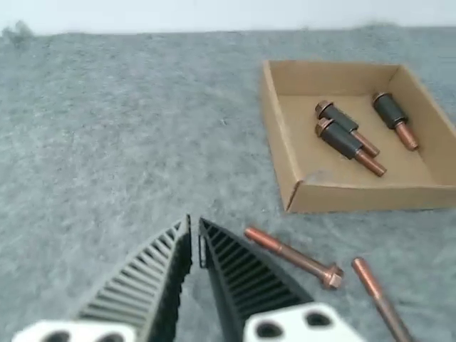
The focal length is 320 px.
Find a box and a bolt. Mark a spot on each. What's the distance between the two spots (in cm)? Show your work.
Box: at (371, 195), depth ≈ 23.2 cm
Bolt: at (291, 257), depth ≈ 21.8 cm
Gap in the image plane ≈ 7.3 cm
Depth gap = 23.2 - 21.8 = 1.4 cm
Distance = sqrt(gap in the image plane^2 + depth gap^2) = sqrt(7.3^2 + 1.4^2) = 7.4 cm
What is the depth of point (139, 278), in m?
0.09
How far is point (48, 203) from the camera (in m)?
0.23
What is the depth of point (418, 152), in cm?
30.0
